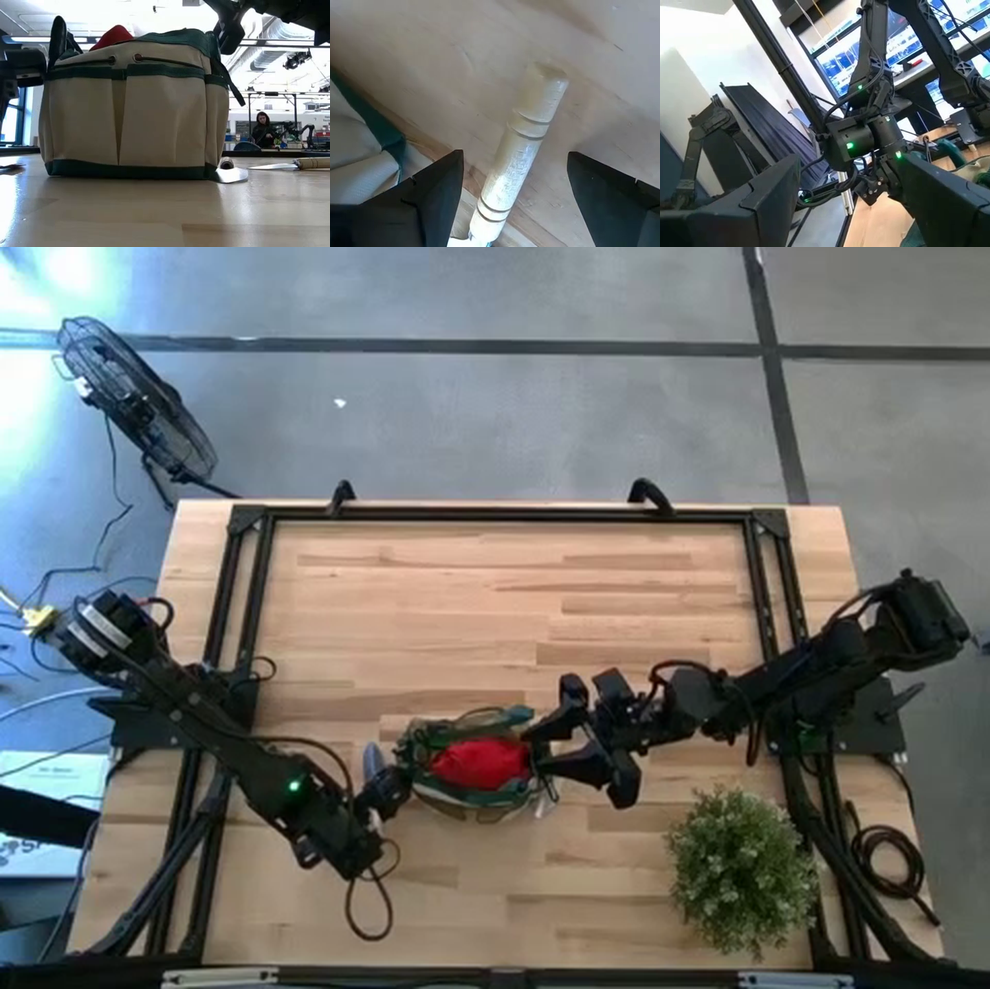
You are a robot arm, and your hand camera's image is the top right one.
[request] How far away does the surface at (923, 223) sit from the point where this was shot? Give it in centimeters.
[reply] approx. 8.3 centimeters
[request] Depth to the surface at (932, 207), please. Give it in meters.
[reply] approx. 0.076 meters
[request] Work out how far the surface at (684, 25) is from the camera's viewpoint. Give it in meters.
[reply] approx. 2.893 meters
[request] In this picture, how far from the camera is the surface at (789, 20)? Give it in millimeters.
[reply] approx. 3411 millimeters
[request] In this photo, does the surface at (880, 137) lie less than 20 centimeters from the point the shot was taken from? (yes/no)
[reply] no
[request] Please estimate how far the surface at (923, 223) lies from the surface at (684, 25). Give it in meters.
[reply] approx. 3.604 meters
